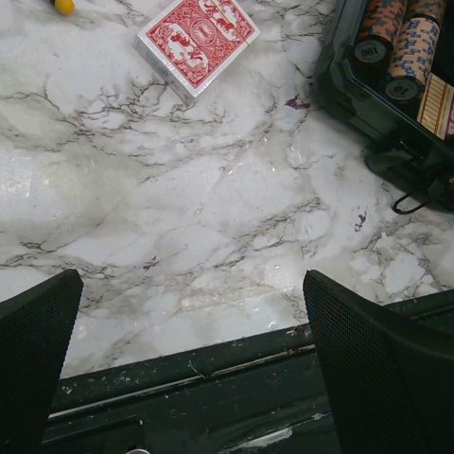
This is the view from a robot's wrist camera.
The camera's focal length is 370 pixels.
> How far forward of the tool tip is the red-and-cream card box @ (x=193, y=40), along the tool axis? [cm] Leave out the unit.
22.5
